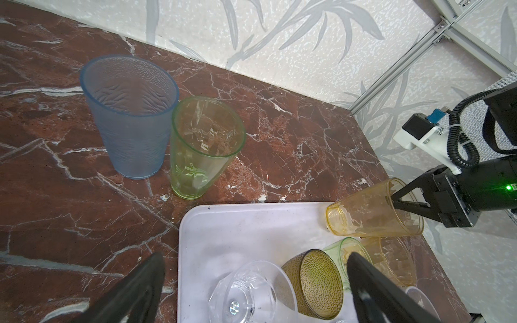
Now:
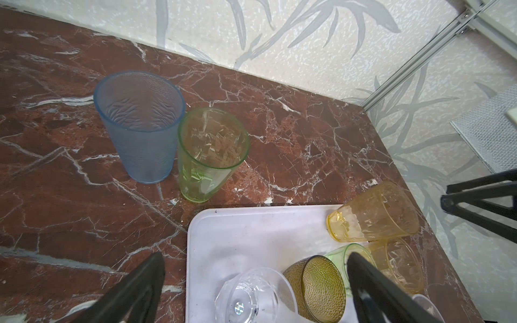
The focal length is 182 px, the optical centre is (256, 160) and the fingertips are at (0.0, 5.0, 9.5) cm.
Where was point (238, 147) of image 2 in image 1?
[232, 141]
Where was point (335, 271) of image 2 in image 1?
[332, 265]
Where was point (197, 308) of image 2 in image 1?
[190, 309]
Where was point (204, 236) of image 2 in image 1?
[196, 233]
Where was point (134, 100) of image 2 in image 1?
[123, 88]
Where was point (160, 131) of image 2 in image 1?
[152, 116]
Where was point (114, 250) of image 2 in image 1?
[97, 249]
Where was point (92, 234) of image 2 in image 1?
[72, 232]
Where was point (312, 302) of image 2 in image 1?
[309, 299]
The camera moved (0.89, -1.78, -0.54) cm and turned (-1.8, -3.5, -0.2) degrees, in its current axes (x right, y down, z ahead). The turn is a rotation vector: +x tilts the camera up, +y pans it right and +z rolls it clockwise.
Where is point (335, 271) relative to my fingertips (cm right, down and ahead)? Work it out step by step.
Same point in image 1: (332, 265)
Lens distortion: small
With the camera's turn undone = (332, 265) rotated by (1.8, 3.5, 0.2) degrees = (344, 261)
Parallax in y = 261 − 271 = -10 px
Pixels from centre = 261 − 160 = 101 px
Depth = (focal length × move down − pixels from centre × move ahead) / parallax = (182 × (-1.78) − 101 × (-0.54)) / (-10) = (-323.96 − (-54.54)) / (-10) = -269.42 / (-10) = 26.9 cm
Right of the camera ≈ 11.7 cm
Down from the camera ≈ 15.4 cm
From the fingertips = (right, down, depth) − fingertips = (11.7, 15.4, 26.9) − (0.0, 5.0, 9.5) = (11.7, 10.4, 17.4) cm
Is that point where the fingertips would close? no
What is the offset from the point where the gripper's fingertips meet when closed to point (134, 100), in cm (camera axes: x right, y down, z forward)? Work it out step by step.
Same point in image 1: (123, 88)
Lens distortion: small
With the camera's turn undone = (123, 88) rotated by (1.8, 3.5, 0.2) degrees = (138, 84)
Parallax in y = 84 − 100 = -16 px
Pixels from centre = 84 − 160 = -76 px
Depth = (focal length × move down − pixels from centre × move ahead) / parallax = (182 × (-1.78) − (-76) × (-0.54)) / (-16) = (-323.96 − 41.04) / (-16) = -365 / (-16) = 22.8 cm
Right of the camera ≈ -15.4 cm
Down from the camera ≈ -7.1 cm
From the fingertips = (right, down, depth) − fingertips = (-15.4, -7.1, 22.8) − (0.0, 5.0, 9.5) = (-15.4, -12.1, 13.3) cm
Is that point where the fingertips would close? no
